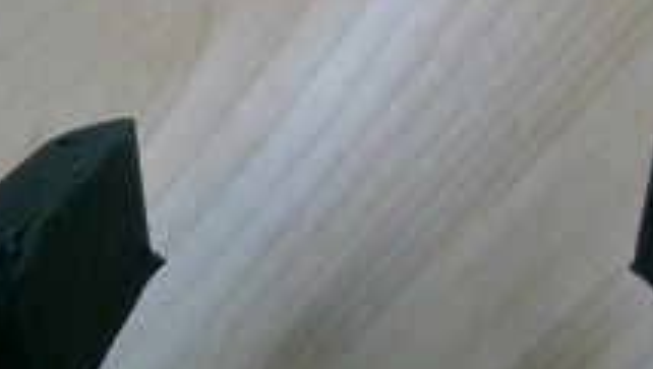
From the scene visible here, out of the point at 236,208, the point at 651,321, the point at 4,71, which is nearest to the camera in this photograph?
the point at 651,321

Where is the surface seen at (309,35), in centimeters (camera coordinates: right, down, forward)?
(-0.4, -3.4, 15.1)

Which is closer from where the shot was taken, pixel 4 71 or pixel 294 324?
pixel 294 324

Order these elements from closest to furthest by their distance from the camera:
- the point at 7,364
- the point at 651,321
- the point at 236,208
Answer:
the point at 7,364 → the point at 651,321 → the point at 236,208

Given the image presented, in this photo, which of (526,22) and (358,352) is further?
(526,22)

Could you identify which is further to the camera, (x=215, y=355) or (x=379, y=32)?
(x=379, y=32)

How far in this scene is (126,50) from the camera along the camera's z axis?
15.7cm

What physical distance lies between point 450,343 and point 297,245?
0.035 metres

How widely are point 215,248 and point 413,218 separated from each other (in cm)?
4.0

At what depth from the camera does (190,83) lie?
151mm

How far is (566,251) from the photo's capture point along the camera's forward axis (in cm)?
12.4

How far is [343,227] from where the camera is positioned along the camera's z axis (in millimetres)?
133

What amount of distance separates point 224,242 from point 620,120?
0.277 feet

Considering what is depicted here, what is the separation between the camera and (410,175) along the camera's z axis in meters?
0.134

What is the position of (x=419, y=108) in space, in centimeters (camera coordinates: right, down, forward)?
(2.0, -1.6, 14.0)

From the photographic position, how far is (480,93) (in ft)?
0.456

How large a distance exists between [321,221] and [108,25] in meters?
0.073

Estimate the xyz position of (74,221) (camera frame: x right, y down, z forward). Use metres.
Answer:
(-0.030, 0.004, 0.081)

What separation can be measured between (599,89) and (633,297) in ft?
0.143

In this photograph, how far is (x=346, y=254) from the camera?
0.428ft

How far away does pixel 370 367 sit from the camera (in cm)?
12.2

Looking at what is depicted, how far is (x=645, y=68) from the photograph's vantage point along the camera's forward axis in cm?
13.5
